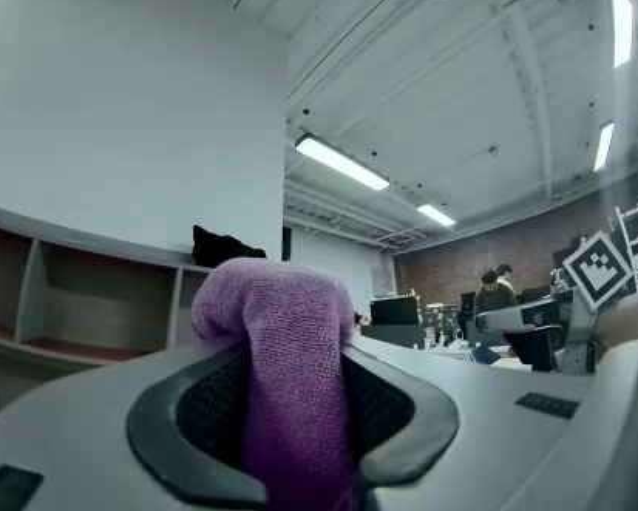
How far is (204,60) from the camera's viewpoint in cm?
71.5

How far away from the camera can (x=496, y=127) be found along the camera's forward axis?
2.091 metres

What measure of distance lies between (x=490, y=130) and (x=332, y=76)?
1.960 meters

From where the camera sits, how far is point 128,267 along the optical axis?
0.478 m

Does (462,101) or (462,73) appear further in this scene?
(462,101)

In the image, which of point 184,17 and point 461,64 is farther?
point 461,64

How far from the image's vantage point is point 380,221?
4322 millimetres

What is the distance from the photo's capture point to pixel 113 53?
1.467ft

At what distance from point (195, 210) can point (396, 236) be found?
4962mm

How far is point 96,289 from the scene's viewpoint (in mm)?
418

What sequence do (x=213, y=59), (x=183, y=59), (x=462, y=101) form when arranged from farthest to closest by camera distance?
(x=462, y=101)
(x=213, y=59)
(x=183, y=59)

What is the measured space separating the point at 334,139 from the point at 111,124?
218.7 cm

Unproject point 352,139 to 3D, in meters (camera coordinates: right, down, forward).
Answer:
(0.392, -1.237, 2.316)

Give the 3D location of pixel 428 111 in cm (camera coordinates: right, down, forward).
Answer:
(112.3, -136.4, 194.2)

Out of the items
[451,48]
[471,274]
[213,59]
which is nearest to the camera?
[213,59]

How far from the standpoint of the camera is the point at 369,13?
1.037m

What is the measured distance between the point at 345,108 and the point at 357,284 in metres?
3.622

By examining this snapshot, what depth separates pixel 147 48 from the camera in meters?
0.539

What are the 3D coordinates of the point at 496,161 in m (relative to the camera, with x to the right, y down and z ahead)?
(2.500, -1.195, 2.695)

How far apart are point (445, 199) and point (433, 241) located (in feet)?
4.800

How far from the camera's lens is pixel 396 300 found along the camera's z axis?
2.627m

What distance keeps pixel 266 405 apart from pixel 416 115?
2579 millimetres

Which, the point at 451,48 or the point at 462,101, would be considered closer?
the point at 451,48
